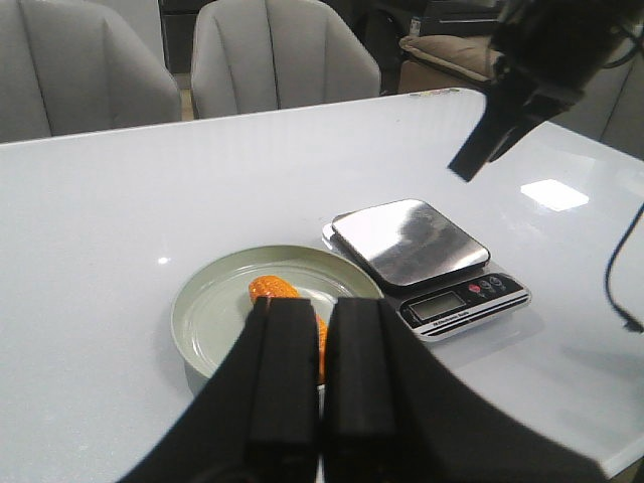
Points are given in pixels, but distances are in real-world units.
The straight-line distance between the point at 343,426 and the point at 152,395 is 0.371 metres.
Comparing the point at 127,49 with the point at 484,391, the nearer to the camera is the point at 484,391.
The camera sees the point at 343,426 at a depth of 0.077 metres.
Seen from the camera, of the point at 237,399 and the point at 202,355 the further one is the point at 202,355.
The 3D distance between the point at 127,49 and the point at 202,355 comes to 0.838 metres.
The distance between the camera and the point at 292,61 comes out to 1.261 metres.
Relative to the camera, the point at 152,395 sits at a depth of 0.402 metres.
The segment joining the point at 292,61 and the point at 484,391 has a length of 1.023 metres.
